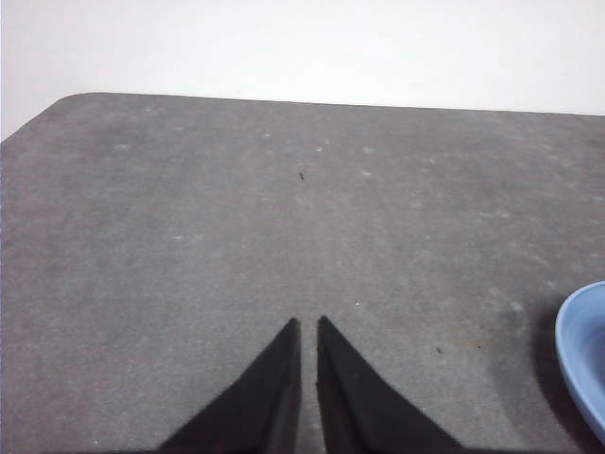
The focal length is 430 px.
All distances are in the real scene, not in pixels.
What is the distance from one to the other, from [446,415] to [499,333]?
0.282ft

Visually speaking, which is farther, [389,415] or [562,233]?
[562,233]

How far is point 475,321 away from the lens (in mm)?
305

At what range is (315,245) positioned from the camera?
37.0cm

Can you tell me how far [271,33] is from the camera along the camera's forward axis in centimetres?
65.8

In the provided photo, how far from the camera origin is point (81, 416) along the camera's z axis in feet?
0.730

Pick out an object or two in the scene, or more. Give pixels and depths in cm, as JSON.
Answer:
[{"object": "blue plate", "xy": [585, 353], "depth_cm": 28.0}]

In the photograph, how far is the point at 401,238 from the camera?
1.275 ft

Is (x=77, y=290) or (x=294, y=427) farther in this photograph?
(x=77, y=290)

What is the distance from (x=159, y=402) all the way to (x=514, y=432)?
0.193m

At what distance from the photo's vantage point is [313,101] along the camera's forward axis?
2.366ft

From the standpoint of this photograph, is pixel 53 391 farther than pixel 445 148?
No

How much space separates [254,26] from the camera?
651mm

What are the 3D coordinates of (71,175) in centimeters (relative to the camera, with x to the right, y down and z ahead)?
(-24.4, -5.3, 44.2)

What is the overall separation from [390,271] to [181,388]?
18.1cm

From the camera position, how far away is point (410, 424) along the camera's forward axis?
0.071 m

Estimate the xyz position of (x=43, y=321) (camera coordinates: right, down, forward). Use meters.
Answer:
(-0.170, 0.060, 0.275)

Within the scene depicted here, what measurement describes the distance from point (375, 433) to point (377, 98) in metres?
0.714
